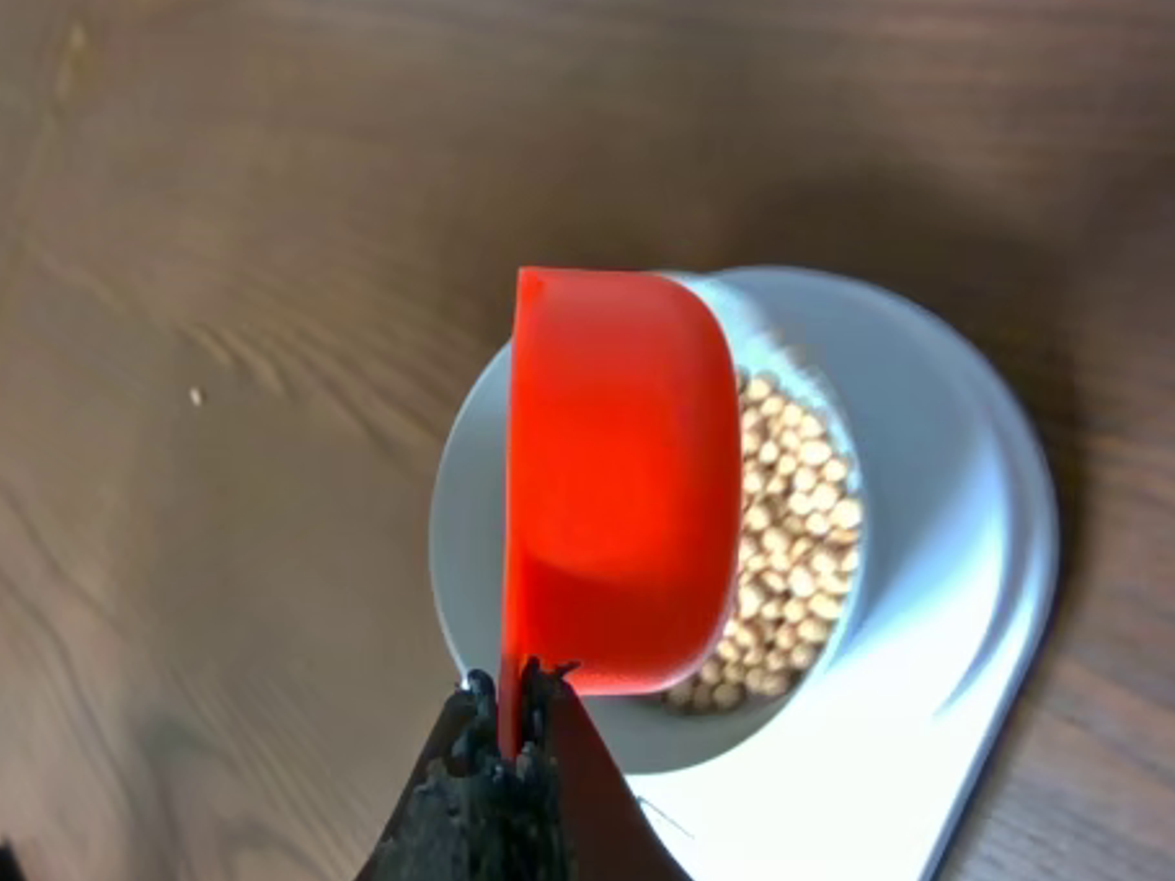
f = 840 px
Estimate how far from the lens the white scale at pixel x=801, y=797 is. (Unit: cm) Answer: 21.9
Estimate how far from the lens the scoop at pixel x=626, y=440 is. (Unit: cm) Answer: 11.0
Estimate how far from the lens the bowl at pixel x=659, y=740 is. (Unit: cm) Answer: 20.6
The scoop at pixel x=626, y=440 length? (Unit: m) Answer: 0.060
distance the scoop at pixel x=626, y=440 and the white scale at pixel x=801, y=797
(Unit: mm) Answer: 156
